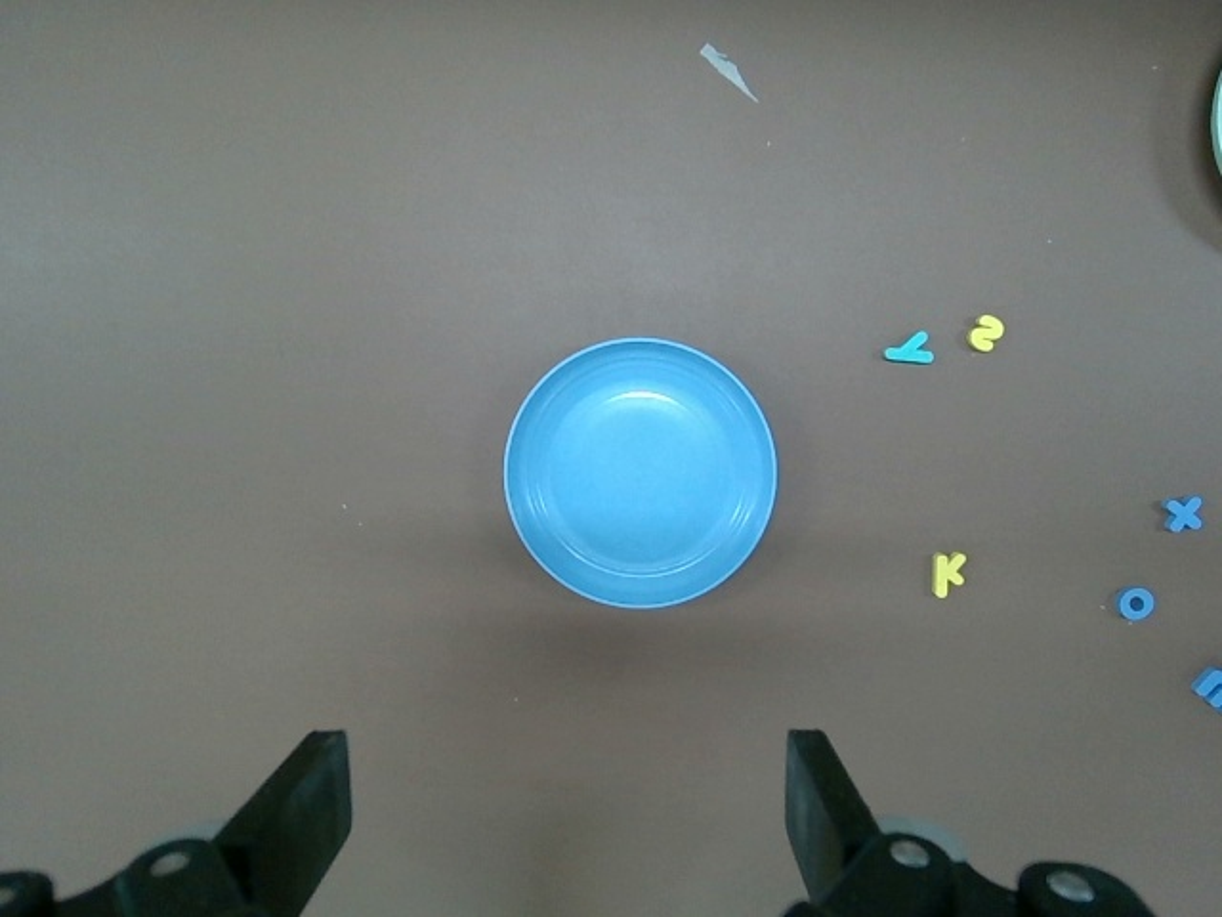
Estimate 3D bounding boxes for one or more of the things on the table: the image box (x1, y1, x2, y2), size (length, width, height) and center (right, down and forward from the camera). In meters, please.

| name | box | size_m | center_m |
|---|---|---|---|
| blue plate | [504, 338, 777, 608] | [0.193, 0.192, 0.019] | [0.021, 0.011, 0.550] |

